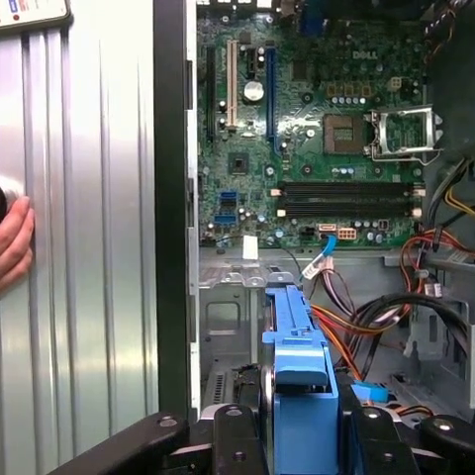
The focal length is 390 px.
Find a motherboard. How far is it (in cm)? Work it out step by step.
Position in the image: (290, 177)
Endpoints: (311, 35), (311, 245)
Span in pixels = 245 − 35 = 210 px
Physical span ≈ 22.3 cm
Distance = focal length × physical span / span in pixels = 390 × 22.3 / 210 = 41.4 cm
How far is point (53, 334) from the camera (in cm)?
42.2
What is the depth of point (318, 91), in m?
0.414
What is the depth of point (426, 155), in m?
0.405
